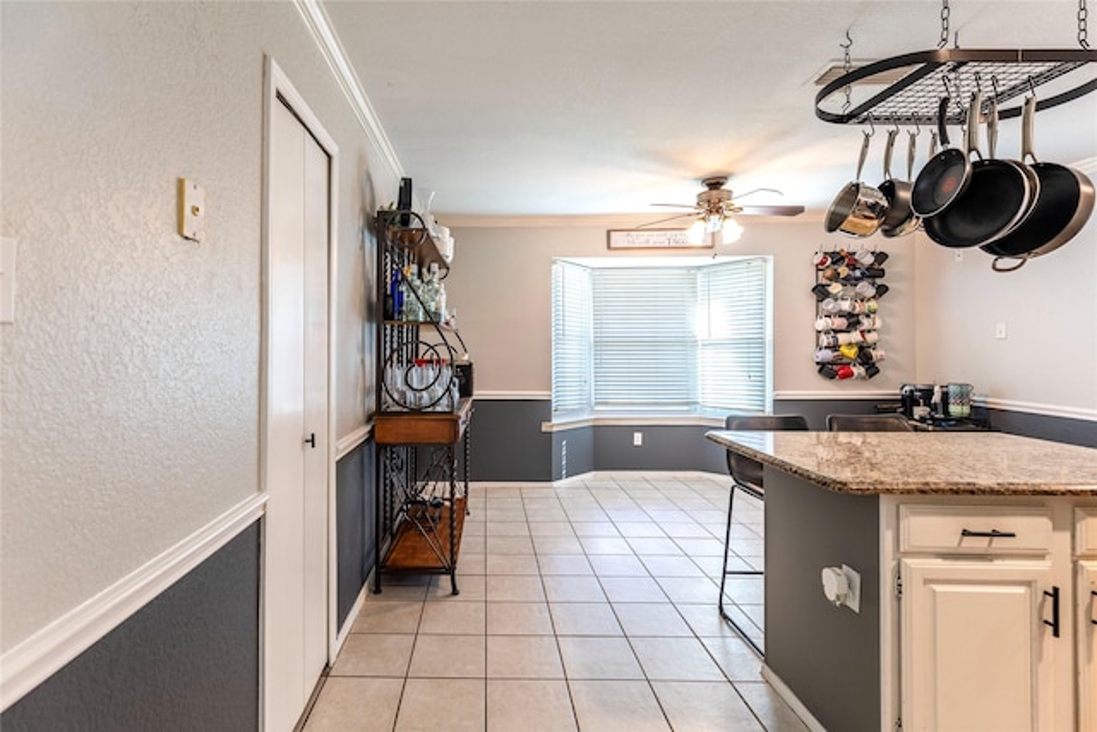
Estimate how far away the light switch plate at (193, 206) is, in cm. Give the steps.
Edges: (191, 181), (192, 241)
Physical size ≈ 12.4 cm
Size in pixels = √((192 - 191)² + (241 - 181)²) = 60 px
Focal length ≈ 520 px
Depth = focal length × physical size / size in pixels = 520 × 12.4 / 60 = 107.5 cm
